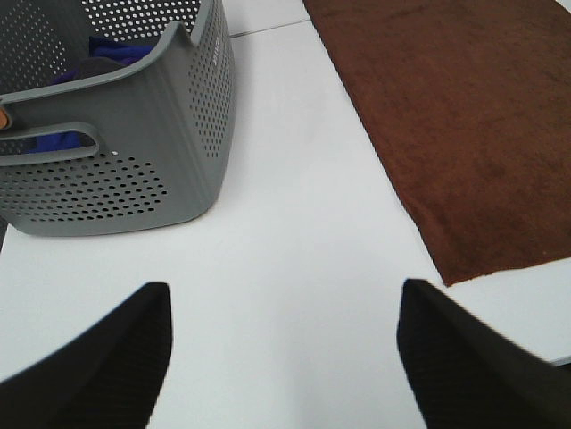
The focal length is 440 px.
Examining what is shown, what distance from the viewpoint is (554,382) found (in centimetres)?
7.2

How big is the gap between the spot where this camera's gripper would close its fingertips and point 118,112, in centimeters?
24.8

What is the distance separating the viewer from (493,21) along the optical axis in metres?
0.58

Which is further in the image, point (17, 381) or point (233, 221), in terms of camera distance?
point (233, 221)

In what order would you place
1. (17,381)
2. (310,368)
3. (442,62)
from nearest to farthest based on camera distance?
(17,381), (310,368), (442,62)

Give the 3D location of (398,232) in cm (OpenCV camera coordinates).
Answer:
(10.8, 3.6, 41.8)

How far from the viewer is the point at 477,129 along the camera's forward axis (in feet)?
1.56

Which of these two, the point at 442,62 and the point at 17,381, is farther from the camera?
the point at 442,62

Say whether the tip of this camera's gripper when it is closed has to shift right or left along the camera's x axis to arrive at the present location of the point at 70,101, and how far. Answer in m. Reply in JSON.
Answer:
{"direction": "left", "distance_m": 0.147}

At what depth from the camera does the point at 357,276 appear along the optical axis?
0.39 m

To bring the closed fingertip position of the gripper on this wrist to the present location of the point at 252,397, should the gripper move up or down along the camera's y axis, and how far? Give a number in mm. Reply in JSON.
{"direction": "down", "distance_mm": 123}

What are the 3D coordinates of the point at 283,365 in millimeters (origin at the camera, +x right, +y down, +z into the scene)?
(-1, 135, 352)

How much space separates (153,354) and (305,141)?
42.1cm

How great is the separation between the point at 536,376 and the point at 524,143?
1.446 ft

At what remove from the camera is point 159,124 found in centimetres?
34.0

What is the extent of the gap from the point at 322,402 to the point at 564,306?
209 millimetres

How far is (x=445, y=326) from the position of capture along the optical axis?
0.303ft

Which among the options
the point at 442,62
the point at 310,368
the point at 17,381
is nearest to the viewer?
the point at 17,381

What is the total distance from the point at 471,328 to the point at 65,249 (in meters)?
0.45

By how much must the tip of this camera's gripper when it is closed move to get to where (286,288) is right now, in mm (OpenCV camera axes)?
(3, 52, 273)

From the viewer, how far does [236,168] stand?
497 mm

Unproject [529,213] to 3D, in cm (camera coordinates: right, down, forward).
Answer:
(22.8, 1.7, 41.2)

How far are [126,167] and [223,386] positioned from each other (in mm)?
192

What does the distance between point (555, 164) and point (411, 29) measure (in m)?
0.27

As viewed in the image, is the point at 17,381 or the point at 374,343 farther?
the point at 374,343

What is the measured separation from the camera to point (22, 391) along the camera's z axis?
6.8cm

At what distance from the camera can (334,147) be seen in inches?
19.61
